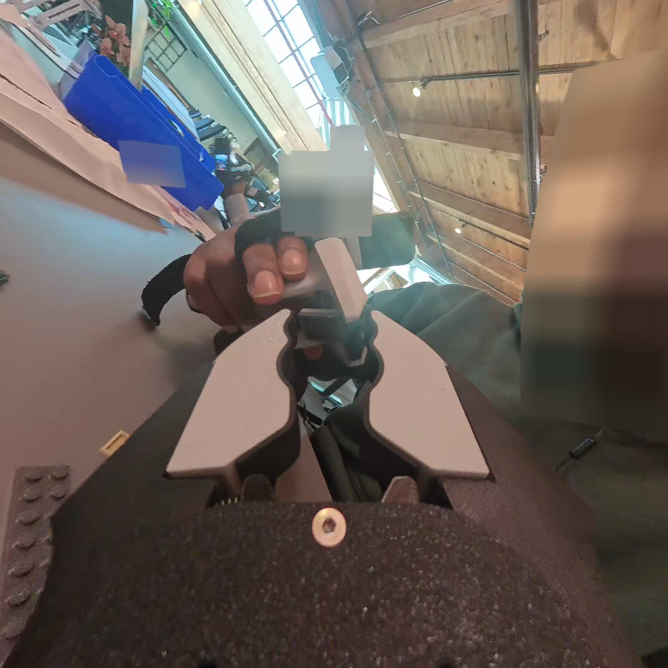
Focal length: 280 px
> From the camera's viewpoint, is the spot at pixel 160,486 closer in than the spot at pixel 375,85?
yes
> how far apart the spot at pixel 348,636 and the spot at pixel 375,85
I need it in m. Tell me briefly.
Approximately 5.44 m.
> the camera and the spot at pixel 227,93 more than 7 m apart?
no
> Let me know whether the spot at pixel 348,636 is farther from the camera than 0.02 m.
yes
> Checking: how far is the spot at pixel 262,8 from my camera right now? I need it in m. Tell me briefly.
Depth: 4.52 m.
